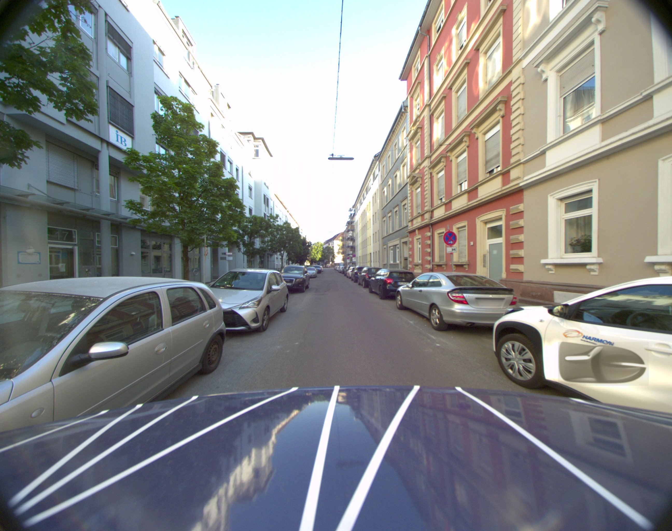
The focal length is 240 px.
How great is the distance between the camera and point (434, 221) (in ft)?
47.9

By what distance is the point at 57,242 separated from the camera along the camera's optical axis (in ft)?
28.6

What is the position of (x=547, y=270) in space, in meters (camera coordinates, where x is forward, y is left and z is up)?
(7.32, -6.51, -0.08)

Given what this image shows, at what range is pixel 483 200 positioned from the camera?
10161mm

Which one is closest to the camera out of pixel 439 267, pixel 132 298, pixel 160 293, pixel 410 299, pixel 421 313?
pixel 132 298

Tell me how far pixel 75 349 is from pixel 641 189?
373 inches

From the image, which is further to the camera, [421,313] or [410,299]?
[410,299]

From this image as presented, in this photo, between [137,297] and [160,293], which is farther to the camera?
[160,293]

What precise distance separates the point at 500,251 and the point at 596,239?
375 centimetres

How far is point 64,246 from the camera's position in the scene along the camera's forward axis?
8978mm

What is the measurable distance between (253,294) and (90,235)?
12.1 metres

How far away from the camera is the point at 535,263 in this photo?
306 inches

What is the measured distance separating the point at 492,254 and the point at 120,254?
17.1m

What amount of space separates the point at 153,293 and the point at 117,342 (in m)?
0.99

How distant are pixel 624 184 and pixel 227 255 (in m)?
25.4

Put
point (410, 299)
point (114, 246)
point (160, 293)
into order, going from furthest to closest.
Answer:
point (114, 246)
point (410, 299)
point (160, 293)

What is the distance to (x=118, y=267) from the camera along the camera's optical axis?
11.2 m

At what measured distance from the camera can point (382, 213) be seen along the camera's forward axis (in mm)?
29912

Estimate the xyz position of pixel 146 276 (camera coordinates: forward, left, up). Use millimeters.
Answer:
(12957, 10471, -437)

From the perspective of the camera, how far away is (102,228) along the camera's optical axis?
965 centimetres

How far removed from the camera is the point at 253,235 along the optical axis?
54.8ft

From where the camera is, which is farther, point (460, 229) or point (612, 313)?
point (460, 229)

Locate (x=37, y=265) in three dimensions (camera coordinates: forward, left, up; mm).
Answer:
(8021, 10190, 75)
